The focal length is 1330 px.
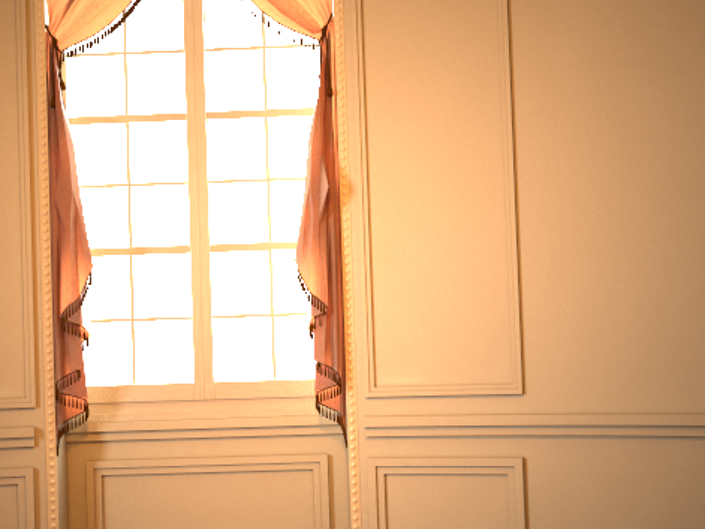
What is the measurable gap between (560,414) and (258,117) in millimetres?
1964

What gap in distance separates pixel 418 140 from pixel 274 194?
0.77 m

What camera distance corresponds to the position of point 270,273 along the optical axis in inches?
243

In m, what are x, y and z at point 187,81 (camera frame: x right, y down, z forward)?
(-0.77, -0.85, 6.20)

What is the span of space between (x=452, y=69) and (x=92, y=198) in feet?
5.82

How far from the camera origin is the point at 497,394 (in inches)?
223

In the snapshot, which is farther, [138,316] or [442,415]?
[138,316]

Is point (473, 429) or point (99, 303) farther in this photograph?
point (99, 303)

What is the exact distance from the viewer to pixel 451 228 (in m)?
5.78

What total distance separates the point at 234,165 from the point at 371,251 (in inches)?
32.3

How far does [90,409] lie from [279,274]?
1.08 m

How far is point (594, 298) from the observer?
5.50 m

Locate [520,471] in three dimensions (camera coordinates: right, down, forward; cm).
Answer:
(70, 87, 558)

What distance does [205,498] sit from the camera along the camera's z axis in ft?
20.0

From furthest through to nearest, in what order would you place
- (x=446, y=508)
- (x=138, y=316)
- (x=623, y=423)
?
1. (x=138, y=316)
2. (x=446, y=508)
3. (x=623, y=423)

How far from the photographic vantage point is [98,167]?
20.3 feet

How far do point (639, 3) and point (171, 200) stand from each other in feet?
7.39

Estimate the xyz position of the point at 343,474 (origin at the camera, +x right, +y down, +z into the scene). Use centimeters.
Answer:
(-4, 97, 611)

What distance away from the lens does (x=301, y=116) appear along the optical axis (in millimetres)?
6215

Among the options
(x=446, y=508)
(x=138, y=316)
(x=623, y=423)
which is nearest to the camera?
(x=623, y=423)

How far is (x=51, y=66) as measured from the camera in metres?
5.95

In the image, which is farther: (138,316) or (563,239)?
(138,316)

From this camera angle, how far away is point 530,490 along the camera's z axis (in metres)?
5.59
